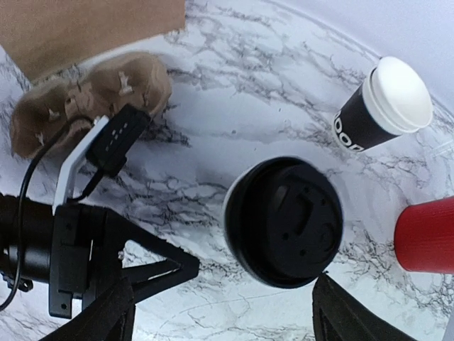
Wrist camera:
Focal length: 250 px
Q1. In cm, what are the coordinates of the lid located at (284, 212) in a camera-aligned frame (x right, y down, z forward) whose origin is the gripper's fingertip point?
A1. 3.7, -2.6, 4.6

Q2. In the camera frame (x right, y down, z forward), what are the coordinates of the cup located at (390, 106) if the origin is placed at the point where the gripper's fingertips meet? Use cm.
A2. 16.3, -11.1, 9.9

